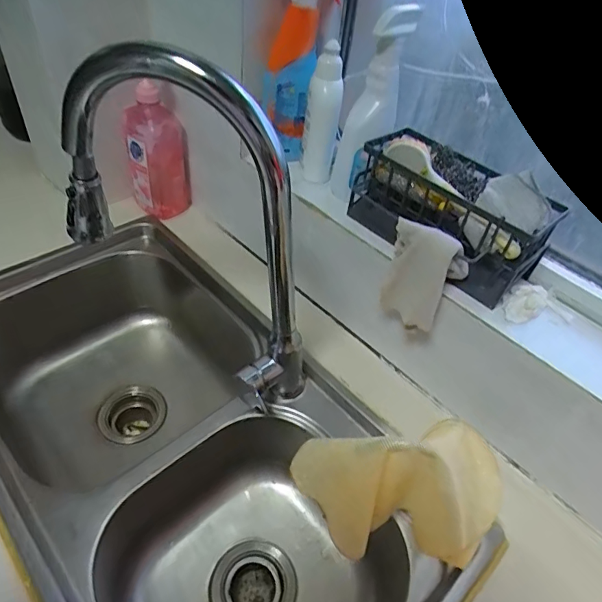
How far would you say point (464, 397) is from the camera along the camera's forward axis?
600 millimetres

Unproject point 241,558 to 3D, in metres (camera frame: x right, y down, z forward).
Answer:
(-0.081, 0.352, 0.645)

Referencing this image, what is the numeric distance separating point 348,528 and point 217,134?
698 mm

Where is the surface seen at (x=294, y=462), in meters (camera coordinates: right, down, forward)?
(-0.007, 0.165, 0.483)

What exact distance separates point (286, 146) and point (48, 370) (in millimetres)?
557

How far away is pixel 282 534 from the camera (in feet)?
2.173

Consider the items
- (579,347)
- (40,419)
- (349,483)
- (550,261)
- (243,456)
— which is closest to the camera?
(349,483)

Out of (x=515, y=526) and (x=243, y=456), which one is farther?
(x=243, y=456)

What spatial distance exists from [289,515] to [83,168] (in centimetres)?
52.3

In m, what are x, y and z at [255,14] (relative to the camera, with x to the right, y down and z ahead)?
(-0.059, -0.372, 0.610)

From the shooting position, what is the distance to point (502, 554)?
51.2 cm

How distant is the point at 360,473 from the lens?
0.430 meters

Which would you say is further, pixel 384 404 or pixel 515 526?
pixel 384 404

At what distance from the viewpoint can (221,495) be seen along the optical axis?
0.656 meters

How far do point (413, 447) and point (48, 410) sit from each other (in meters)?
0.656

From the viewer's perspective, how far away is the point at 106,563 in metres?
0.575

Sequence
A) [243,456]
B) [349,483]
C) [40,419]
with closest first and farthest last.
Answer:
1. [349,483]
2. [243,456]
3. [40,419]

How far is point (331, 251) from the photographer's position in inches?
26.36

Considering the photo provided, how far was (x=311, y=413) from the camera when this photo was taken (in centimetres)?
67.0

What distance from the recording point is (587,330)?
21.19 inches

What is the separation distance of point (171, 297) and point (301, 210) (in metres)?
0.362

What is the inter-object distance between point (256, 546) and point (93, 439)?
1.075ft
